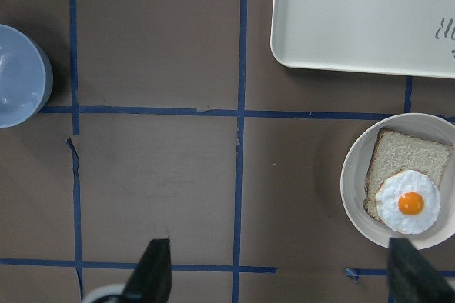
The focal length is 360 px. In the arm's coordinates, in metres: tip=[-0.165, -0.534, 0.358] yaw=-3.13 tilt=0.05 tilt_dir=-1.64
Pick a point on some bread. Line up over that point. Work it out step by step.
Bread: at (399, 152)
Spot straight below the gripper: (258, 143)
Error right in the image ≈ 0.198 m
Error up in the image ≈ -0.013 m
Image right, in the arm's axes = (cos(yaw), sin(yaw)) = (cos(-3.13), sin(-3.13)) = (-1.000, -0.012)
Image up, in the arm's axes = (-sin(yaw), cos(yaw)) = (0.012, -1.000)
Move = error right × image right + error up × image up = 0.198 × (-1.000, -0.012) + (-0.013) × (0.012, -1.000) = (-0.198, 0.011) m
New position = tip + move = (-0.165, -0.534) + (-0.198, 0.011) = (-0.363, -0.523) m
Distance to move = √((-0.198)² + 0.011²) = 0.198 m
Lined up before moving (within 0.02 m)? 0.198 ≥ 0.02, so no
